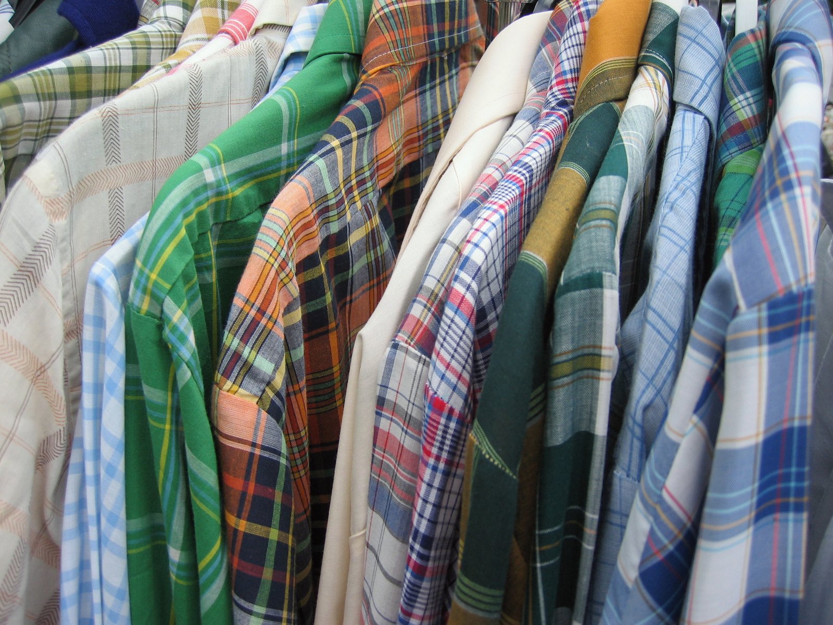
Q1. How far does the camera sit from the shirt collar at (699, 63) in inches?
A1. 18.8 inches

